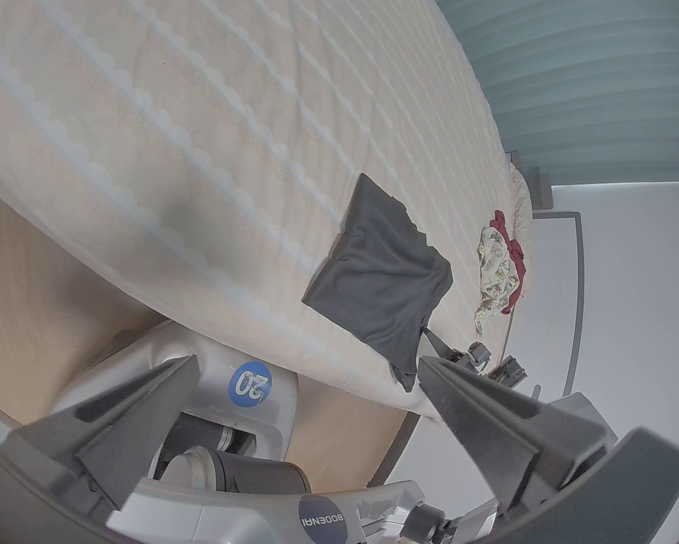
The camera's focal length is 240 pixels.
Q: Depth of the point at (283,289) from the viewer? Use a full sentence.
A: From the look of it, the point at (283,289) is 26.7 cm from the camera.
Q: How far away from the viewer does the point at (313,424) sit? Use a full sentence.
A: The point at (313,424) is at a depth of 119.9 cm.
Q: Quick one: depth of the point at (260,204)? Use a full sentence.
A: Along the camera's viewing axis, the point at (260,204) is 23.6 cm out.
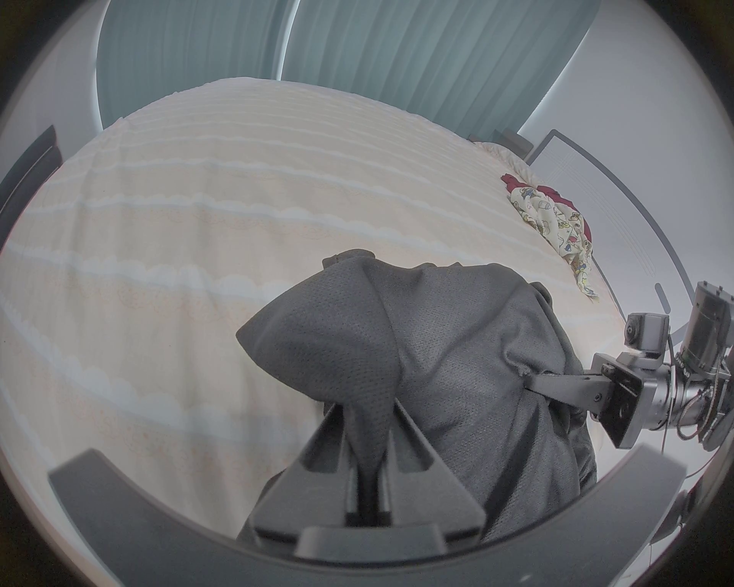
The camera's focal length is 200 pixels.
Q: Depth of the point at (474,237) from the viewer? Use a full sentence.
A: From the look of it, the point at (474,237) is 24.0 cm from the camera.
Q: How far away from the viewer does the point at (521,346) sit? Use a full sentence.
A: The point at (521,346) is at a depth of 15.3 cm.
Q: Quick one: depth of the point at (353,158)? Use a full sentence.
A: Along the camera's viewing axis, the point at (353,158) is 24.7 cm out.
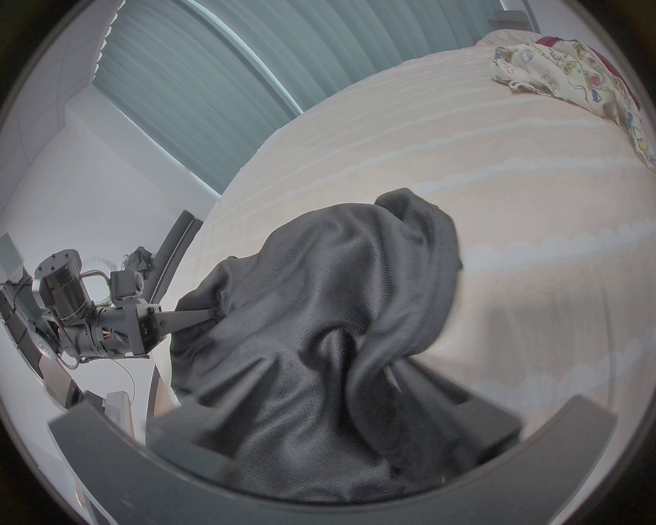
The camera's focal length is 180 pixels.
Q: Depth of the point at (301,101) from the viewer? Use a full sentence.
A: From the look of it, the point at (301,101) is 107.0 cm from the camera.
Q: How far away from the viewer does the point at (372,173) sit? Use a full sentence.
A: The point at (372,173) is at a depth of 18.5 cm.
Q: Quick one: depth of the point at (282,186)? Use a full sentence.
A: Along the camera's viewing axis, the point at (282,186) is 32.1 cm out.
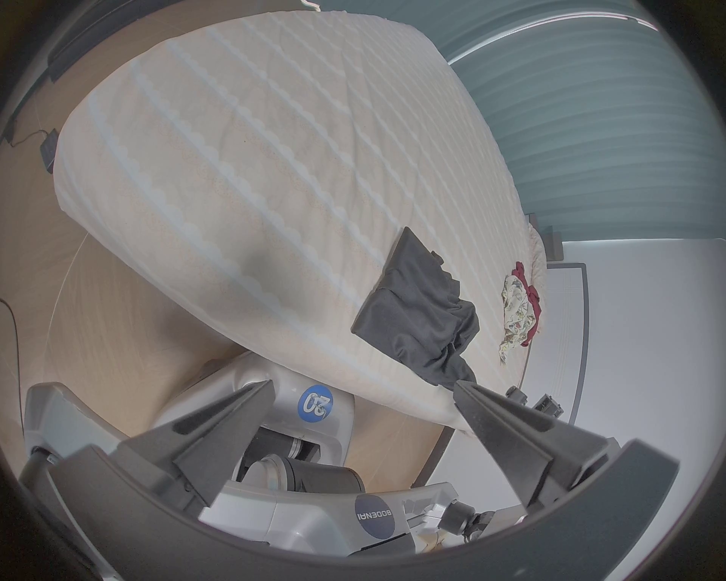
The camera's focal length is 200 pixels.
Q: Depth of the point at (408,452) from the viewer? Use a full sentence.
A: From the look of it, the point at (408,452) is 135.2 cm from the camera.
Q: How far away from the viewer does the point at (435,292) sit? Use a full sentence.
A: The point at (435,292) is at a depth of 36.1 cm.
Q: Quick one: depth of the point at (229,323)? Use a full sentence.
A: Along the camera's viewing axis, the point at (229,323) is 19.7 cm out.
